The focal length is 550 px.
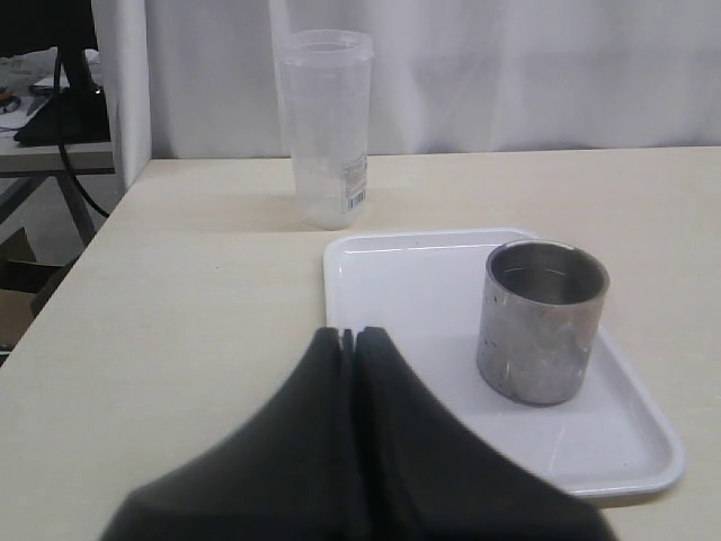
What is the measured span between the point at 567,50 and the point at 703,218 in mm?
233

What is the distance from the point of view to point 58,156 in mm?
719

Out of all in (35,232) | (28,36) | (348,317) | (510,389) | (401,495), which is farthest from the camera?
(35,232)

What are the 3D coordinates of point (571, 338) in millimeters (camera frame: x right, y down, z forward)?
(125, 54, 326)

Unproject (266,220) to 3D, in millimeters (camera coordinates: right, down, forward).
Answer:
(-92, -25, 553)

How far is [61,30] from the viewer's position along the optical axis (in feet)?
2.310

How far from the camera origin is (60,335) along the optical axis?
41.1 cm

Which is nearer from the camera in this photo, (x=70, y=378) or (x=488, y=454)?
(x=488, y=454)

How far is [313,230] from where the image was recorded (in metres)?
0.534

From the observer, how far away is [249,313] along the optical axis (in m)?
0.429

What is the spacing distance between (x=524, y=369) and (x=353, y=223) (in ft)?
0.821

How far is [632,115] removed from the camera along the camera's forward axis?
670mm

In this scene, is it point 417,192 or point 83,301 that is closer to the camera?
point 83,301

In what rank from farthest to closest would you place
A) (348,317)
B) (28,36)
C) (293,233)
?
(28,36) → (293,233) → (348,317)

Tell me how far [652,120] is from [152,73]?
0.587 m

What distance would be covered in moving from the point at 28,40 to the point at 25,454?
79.9 centimetres

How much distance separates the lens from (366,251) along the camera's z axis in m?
0.494

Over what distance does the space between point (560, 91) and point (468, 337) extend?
38.7 cm

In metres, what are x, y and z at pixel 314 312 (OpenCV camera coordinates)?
(-0.034, 0.052, 0.429)

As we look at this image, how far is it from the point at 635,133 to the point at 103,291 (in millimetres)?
616

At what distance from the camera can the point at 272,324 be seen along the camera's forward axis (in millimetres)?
418

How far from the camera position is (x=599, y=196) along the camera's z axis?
1.913 feet

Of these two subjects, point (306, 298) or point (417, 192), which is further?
point (417, 192)
